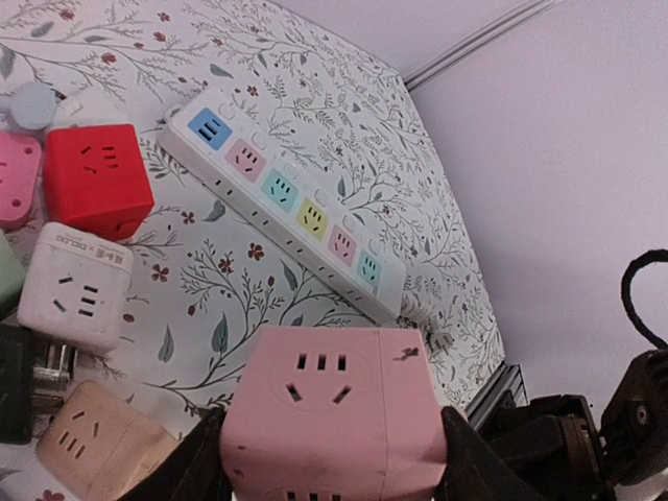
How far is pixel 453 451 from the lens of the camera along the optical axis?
76 millimetres

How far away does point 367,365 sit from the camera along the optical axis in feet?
0.34

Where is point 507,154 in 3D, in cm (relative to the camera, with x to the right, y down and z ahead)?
(39.2, -20.1, 70.4)

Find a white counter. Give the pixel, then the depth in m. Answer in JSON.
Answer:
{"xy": [314, 63], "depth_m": 0.512}

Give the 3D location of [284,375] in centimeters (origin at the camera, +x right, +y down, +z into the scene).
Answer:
(-1.4, 3.8, 10.1)

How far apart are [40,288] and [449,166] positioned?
0.82 meters

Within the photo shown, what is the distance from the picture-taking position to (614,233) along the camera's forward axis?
0.56 metres

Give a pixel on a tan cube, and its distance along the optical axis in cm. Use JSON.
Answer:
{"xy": [89, 448], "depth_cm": 12.0}

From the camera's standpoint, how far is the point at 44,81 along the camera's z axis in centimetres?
20.4

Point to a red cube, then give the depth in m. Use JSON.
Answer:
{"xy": [97, 181], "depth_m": 0.169}

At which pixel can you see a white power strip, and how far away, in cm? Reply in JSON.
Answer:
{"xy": [283, 199], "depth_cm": 31.5}

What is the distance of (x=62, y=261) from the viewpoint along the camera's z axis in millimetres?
145

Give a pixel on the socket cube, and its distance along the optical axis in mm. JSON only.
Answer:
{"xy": [334, 408], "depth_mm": 89}

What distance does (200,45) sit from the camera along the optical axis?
346mm

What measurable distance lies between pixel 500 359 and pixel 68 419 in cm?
71.1

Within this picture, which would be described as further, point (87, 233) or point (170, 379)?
point (170, 379)

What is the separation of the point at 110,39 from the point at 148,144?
0.13m

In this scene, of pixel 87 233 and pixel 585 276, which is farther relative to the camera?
pixel 585 276

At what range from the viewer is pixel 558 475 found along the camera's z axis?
0.12 metres

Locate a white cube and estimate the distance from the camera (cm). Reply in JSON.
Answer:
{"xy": [76, 285], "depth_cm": 14.7}

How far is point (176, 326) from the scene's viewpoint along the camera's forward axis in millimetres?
235

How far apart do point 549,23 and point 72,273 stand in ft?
3.05

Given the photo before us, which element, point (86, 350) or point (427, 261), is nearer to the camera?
point (86, 350)
